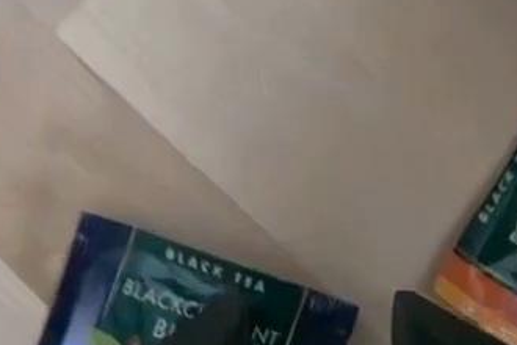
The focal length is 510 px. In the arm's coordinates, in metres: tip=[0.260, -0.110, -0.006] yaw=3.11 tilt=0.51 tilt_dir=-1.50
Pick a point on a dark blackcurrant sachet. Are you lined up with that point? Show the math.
Dark blackcurrant sachet: at (133, 305)
Spot straight below the gripper: (325, 320)
Error right in the image ~ -0.043 m
Error up in the image ~ 0.003 m
Image right, in the arm's axes = (cos(yaw), sin(yaw)) = (cos(3.11), sin(3.11)) = (-1.000, 0.032)
Image up, in the arm's axes = (-sin(yaw), cos(yaw)) = (-0.032, -1.000)
Move = error right * image right + error up * image up = -0.043 * (-1.000, 0.032) + 0.003 * (-0.032, -1.000) = (0.043, -0.004) m
Goal = tip + move = (0.260, -0.110) + (0.043, -0.004) = (0.303, -0.114) m
Distance to move = sqrt(0.043**2 + (-0.004)**2) = 0.043 m
Lined up (within 0.02 m)? 0.043 >= 0.02, so no
